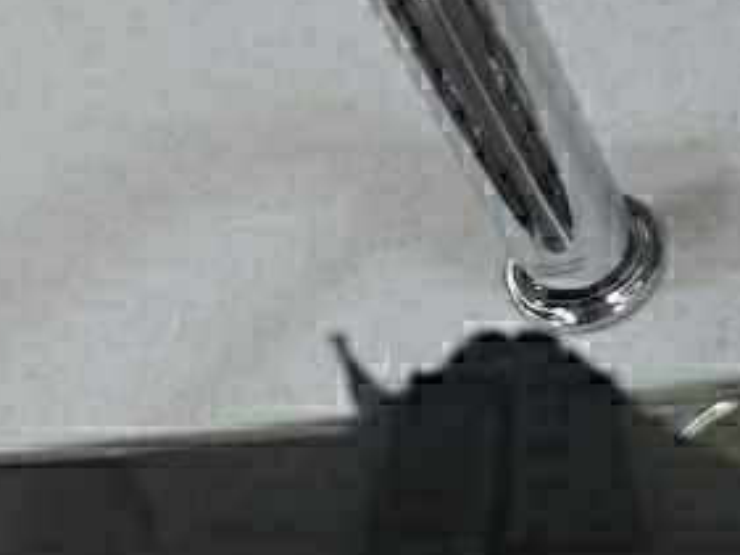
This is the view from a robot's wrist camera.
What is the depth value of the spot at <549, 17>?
Somewhere near 61.6 cm.

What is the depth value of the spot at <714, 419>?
Somewhere near 51.1 cm.

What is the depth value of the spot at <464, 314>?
Somewhere near 55.0 cm.

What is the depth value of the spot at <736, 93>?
Somewhere near 56.0 cm.

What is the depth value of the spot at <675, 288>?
Somewhere near 52.5 cm.

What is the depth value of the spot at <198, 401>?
Somewhere near 58.0 cm.

